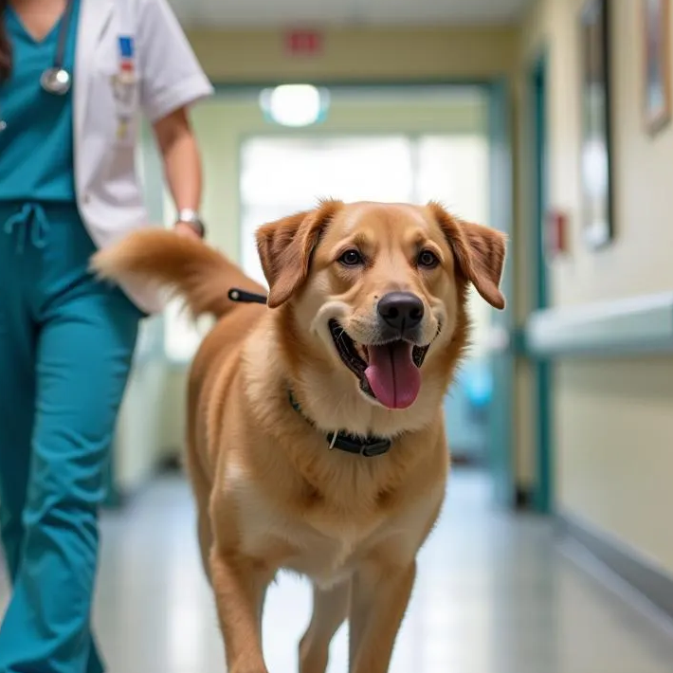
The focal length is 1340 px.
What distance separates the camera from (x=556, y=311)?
6103 millimetres

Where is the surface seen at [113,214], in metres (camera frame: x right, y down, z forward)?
(-0.41, -0.22, 2.43)

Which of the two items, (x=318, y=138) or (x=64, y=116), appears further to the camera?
(x=318, y=138)

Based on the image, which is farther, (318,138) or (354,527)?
(318,138)

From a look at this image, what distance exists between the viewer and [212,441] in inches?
89.9

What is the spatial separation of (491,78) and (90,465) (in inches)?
232

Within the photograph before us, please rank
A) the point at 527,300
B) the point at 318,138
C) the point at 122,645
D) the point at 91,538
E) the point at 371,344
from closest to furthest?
the point at 371,344
the point at 91,538
the point at 122,645
the point at 527,300
the point at 318,138

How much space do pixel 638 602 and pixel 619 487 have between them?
0.67 m

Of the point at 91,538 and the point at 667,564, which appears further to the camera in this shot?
the point at 667,564

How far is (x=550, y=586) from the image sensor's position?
473cm

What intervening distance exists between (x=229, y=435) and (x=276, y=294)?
25 centimetres

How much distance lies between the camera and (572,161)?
603 centimetres

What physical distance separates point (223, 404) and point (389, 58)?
231 inches

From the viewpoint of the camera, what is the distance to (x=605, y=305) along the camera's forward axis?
476 centimetres

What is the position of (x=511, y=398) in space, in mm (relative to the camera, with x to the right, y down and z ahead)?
(989, 351, 7609)

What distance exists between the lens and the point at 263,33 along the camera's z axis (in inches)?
308

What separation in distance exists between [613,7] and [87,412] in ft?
10.9

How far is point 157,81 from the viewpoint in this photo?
2539mm

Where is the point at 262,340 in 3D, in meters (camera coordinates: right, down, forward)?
(-0.12, 0.01, 2.14)

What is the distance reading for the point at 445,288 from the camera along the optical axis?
206 cm

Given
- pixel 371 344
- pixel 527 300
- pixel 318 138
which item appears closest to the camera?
pixel 371 344

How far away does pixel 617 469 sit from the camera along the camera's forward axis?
5.01 metres

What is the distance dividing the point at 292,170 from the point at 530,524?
18.3 feet
